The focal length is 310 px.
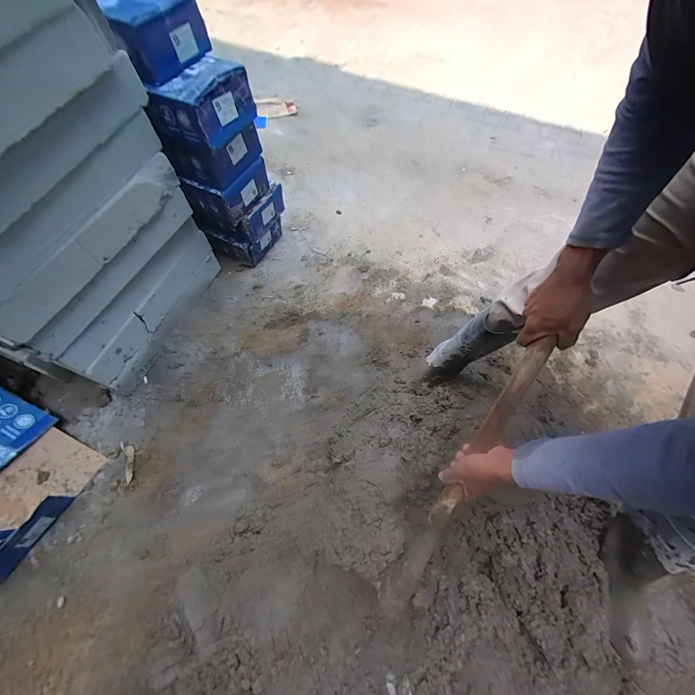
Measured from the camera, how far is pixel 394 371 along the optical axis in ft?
3.487

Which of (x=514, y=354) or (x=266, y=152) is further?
(x=266, y=152)

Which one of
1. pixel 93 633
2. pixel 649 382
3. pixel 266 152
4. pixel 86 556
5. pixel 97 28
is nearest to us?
pixel 97 28

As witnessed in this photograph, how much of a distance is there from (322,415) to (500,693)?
72.0 centimetres

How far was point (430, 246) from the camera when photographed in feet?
4.428

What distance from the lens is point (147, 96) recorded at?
76.2cm

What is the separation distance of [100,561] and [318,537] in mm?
592

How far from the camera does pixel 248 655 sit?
64.5 centimetres

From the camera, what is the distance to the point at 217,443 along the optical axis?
3.144ft

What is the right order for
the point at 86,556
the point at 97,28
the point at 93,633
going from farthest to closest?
the point at 86,556
the point at 93,633
the point at 97,28

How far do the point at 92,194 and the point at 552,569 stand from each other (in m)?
1.317

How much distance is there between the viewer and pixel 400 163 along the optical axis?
1.622 meters

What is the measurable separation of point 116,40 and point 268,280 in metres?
0.722

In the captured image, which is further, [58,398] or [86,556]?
[58,398]

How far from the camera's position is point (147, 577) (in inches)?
31.60

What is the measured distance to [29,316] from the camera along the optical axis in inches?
27.29

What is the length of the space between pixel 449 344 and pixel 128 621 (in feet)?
3.446

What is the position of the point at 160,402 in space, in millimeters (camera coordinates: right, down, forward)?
(-615, 182, 1034)

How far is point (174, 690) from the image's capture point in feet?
2.305

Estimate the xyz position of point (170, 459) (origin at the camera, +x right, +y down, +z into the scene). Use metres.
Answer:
(-0.528, 0.334, 0.939)

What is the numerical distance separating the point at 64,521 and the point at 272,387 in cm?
65.4

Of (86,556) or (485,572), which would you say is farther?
(86,556)

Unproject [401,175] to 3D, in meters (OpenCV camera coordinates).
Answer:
(0.275, -0.871, 1.588)
